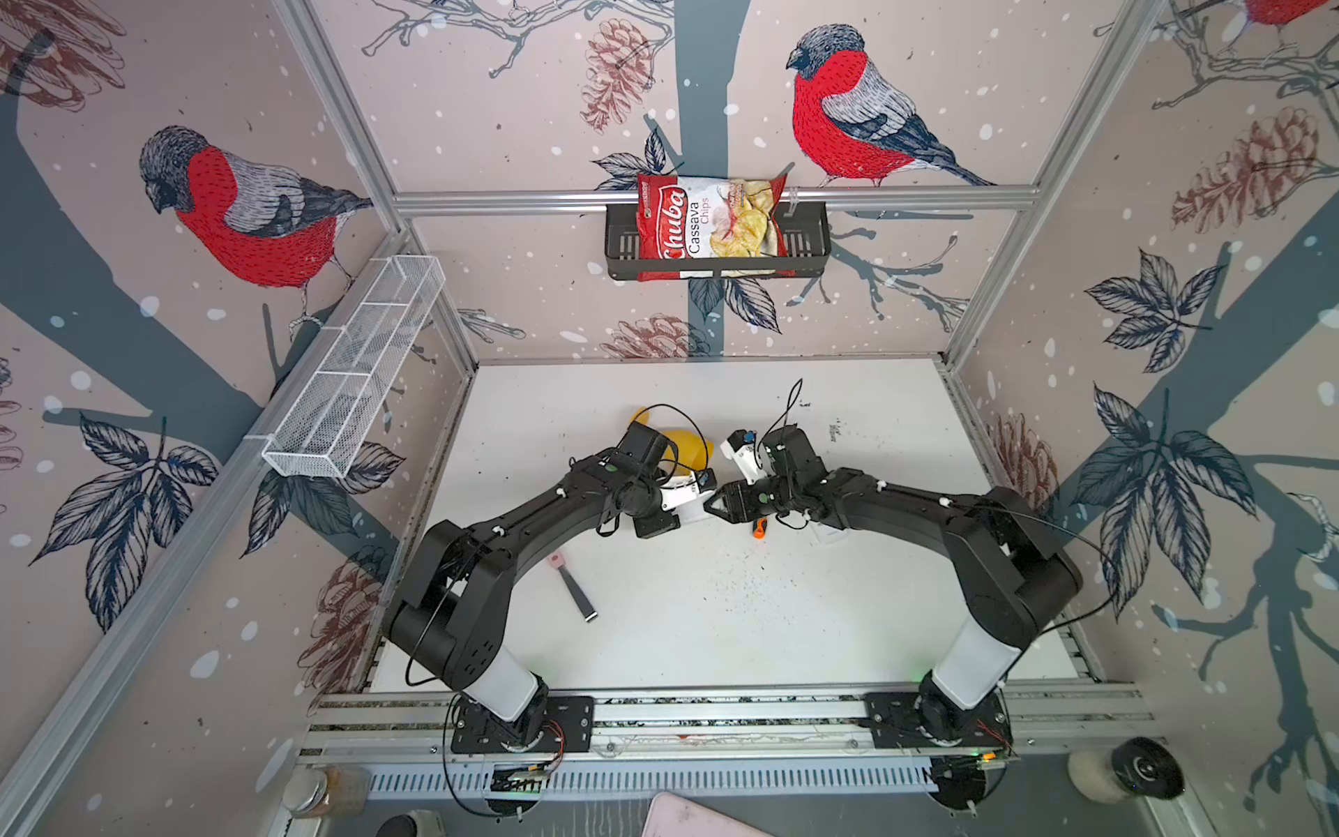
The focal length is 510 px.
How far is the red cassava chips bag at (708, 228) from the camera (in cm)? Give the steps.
Actual size ≈ 24.8 cm
Opposite edges: (637, 228), (778, 228)
Apparent size = 778 - 637 = 141 px
Depth = focal length · actual size / apparent size = 510 · 24.8 / 141 = 89.7 cm
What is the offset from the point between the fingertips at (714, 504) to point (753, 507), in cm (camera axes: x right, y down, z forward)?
5.8, -1.2, -8.5
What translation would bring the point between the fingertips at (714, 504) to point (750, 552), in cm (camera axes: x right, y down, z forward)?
6.6, 9.2, 2.4
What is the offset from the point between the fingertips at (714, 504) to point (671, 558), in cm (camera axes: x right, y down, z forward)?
-7.7, 10.0, 1.5
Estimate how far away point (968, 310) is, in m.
1.173
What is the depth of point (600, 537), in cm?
73.6
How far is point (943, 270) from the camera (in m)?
1.091
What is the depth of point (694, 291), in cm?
114.9
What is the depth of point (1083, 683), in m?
0.805
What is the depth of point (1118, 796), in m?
0.639
